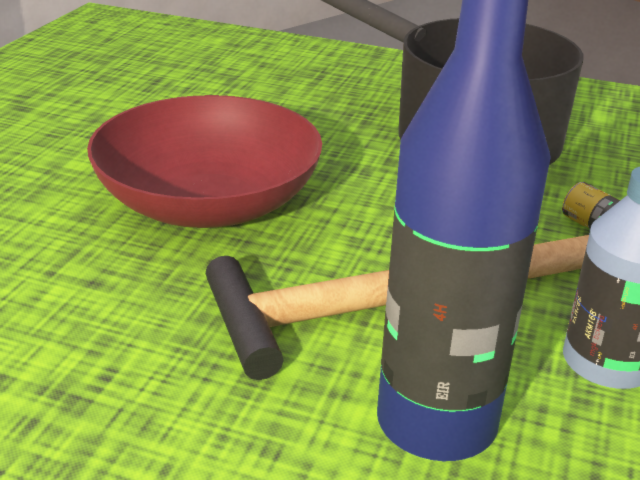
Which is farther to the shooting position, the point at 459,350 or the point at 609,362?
the point at 609,362

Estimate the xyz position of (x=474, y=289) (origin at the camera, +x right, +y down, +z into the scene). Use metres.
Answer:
(0.079, 0.025, 0.448)

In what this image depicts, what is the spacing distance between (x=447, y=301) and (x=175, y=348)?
22.0 centimetres

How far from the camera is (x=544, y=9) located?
159.83 inches

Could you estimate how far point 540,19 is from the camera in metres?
3.935

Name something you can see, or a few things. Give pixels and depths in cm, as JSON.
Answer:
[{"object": "hammer", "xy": [326, 300], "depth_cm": 61.2}]

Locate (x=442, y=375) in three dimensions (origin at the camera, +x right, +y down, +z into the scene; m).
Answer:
(0.067, 0.074, 0.480)

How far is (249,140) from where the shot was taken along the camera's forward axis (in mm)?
813

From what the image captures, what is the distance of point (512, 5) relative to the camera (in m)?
0.393

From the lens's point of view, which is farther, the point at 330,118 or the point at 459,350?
the point at 330,118

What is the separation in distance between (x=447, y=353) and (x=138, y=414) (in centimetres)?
19.9

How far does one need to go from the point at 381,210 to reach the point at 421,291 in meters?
0.303

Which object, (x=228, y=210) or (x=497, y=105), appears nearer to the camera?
(x=497, y=105)

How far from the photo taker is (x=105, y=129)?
756 mm

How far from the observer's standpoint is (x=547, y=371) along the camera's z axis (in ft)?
1.920

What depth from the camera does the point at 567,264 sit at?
2.197ft

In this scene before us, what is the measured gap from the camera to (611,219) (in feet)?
1.763

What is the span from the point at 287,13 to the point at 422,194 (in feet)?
11.162
